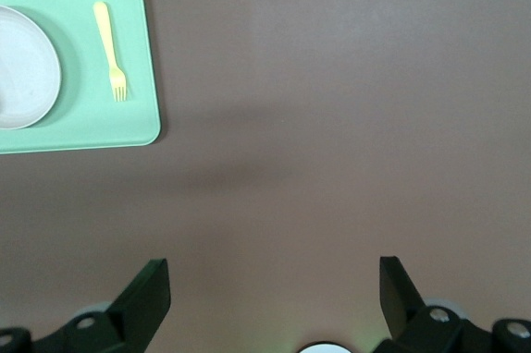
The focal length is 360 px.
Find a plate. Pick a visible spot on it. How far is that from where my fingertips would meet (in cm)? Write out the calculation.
Where the fingertips would meet: at (274, 262), depth ≈ 16.4 cm
Plate: at (23, 66), depth ≈ 58.2 cm
Forward = object depth − fingertip depth = 58.2 − 16.4 = 41.8 cm
Right of the fingertips ≈ -44.0 cm
Down from the fingertips ≈ -16.8 cm
Distance = √(forward² + right² + down²) = √(41.8² + (-44.0)² + (-16.8)²) = 63.0 cm
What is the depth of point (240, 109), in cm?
59.9
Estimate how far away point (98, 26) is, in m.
0.571
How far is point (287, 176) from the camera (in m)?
0.623
